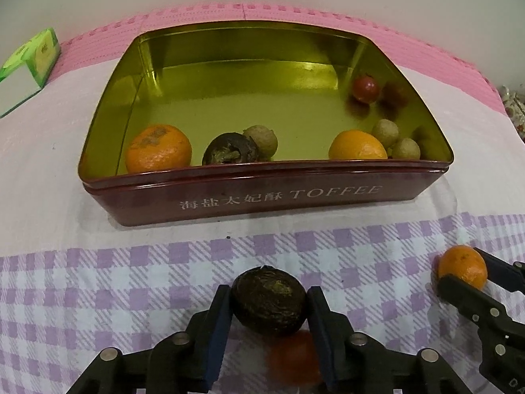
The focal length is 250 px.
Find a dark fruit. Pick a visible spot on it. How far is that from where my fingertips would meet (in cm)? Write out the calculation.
Where the fingertips would meet: pixel (268, 292), depth ≈ 13.1 cm
Dark fruit: pixel (270, 302), depth ≈ 10.6 cm
Forward = object depth − fingertip depth = 10.6 − 13.1 = -2.5 cm
Right of the fingertips ≈ 0.1 cm
Down from the fingertips ≈ -0.2 cm
Total distance = √(forward² + right² + down²) = √((-2.5)² + 0.1² + (-0.2)²) = 2.5 cm
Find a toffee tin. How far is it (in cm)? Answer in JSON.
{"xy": [267, 193], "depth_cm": 12.9}
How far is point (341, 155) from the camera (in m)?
0.15
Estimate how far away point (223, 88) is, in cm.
18.9
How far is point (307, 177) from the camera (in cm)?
11.9
